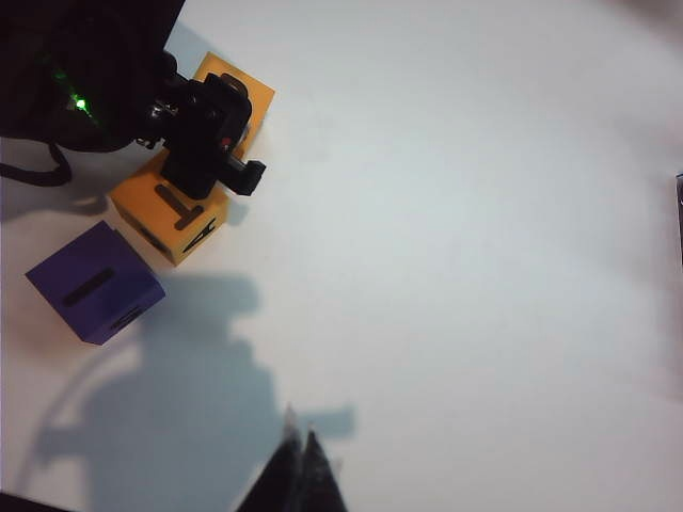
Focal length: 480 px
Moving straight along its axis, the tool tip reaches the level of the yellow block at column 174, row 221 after 204 mm.
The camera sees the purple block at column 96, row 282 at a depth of 282 mm.
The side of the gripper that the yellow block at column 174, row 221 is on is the left.
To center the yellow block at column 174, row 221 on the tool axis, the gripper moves 103 mm to the left and 58 mm down.
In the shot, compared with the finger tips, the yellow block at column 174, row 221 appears higher.
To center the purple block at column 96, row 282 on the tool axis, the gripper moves 140 mm to the left and 79 mm down.
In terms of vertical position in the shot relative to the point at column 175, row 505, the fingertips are further up.
